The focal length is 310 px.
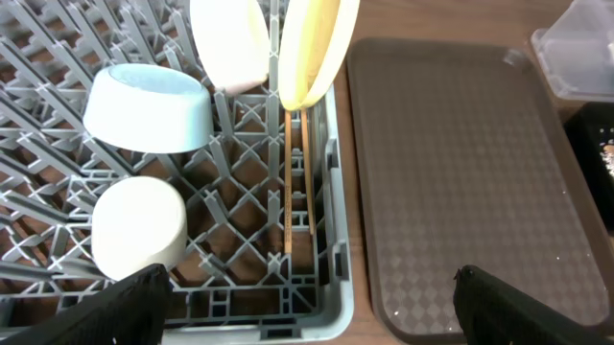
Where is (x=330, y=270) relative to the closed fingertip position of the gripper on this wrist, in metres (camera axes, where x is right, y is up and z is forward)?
(0.020, -0.053, 0.181)

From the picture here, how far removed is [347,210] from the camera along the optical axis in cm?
36.5

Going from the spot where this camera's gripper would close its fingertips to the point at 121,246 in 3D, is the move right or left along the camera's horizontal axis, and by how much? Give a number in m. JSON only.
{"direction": "left", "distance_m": 0.123}

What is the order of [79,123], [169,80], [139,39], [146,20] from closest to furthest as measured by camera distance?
[169,80] < [79,123] < [139,39] < [146,20]

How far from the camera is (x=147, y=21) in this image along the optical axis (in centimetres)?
42.1

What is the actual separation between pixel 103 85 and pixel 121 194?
0.363 ft

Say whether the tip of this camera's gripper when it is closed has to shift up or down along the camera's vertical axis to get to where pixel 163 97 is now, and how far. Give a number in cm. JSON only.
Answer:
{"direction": "up", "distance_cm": 9.9}

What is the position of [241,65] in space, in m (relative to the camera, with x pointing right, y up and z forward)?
(-0.069, 0.110, 0.317)

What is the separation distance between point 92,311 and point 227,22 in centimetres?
28.8

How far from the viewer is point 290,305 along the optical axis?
0.302m

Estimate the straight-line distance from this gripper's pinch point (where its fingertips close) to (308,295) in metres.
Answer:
0.234

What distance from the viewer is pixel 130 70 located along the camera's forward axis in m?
0.294

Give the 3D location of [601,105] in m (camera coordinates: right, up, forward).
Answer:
(0.403, 0.093, 0.426)

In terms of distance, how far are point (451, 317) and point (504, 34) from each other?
1.524 feet

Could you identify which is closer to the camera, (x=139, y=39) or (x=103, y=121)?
(x=103, y=121)

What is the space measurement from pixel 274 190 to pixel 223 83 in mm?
127

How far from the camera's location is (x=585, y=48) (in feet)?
1.677

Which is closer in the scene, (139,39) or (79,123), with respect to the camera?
(79,123)

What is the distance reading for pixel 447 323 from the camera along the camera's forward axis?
0.326 m

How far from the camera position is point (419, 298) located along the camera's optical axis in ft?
1.093

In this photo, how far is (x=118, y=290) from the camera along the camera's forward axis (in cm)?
7.4

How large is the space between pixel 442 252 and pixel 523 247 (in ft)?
0.338

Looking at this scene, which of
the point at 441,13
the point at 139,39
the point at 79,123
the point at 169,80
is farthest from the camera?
the point at 441,13

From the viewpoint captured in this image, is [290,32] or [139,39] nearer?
[290,32]

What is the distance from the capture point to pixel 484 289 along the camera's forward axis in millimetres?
81

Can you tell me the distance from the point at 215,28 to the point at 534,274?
0.436 meters

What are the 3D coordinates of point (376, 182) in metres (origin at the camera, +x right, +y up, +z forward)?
(0.082, -0.012, 0.383)
